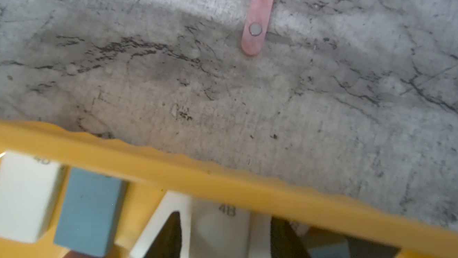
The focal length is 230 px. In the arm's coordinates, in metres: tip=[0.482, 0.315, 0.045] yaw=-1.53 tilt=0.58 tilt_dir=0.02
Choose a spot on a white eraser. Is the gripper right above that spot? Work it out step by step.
White eraser: pixel (218, 248)
Where the gripper would land: (228, 227)
Error right in the picture: about -0.004 m
Error up in the picture: about -0.007 m
Picture right, in the arm's axes = (cos(yaw), sin(yaw)) = (cos(-1.53), sin(-1.53)) = (0.041, -0.999)
Picture up, in the arm's axes = (-sin(yaw), cos(yaw)) = (0.999, 0.041)
Move = error right * picture right + error up * picture up = -0.004 * (0.041, -0.999) + (-0.007) * (0.999, 0.041) = (-0.007, 0.004) m
New position = tip + move = (0.482, 0.315) + (-0.007, 0.004) = (0.475, 0.319) m
Length of the move = sqrt((-0.007)^2 + 0.004^2) = 0.008 m
Lined up (within 0.02 m)? 0.008 < 0.02, so yes
